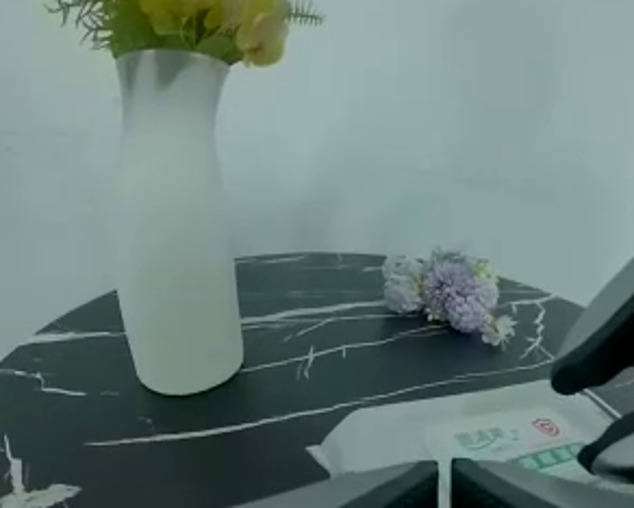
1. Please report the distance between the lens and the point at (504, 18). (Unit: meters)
Roughly 0.48 m
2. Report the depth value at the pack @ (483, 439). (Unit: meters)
Roughly 0.13 m
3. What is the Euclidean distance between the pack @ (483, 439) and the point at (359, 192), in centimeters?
Roughly 60 cm
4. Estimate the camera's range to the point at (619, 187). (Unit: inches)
Roughly 16 in
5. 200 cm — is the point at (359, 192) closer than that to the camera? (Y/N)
Y
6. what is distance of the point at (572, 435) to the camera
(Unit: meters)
Roughly 0.12 m
